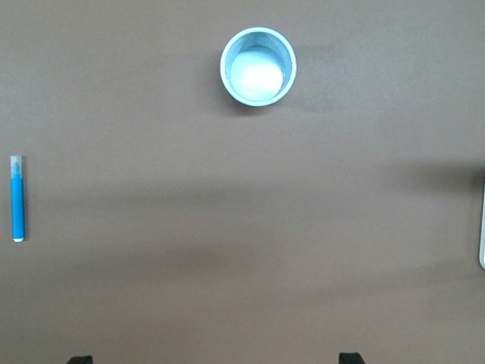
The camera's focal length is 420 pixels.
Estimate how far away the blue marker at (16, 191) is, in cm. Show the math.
Physical span ≈ 13.3 cm
Endpoints: (16, 155), (18, 242)
Span in pixels = √((18 - 16)² + (242 - 155)²) = 87 px
Distance from the camera = focal length × physical span / span in pixels = 420 × 13.3 / 87 = 64.2 cm
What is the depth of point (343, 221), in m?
0.619
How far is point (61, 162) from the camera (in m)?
0.618
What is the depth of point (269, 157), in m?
0.605
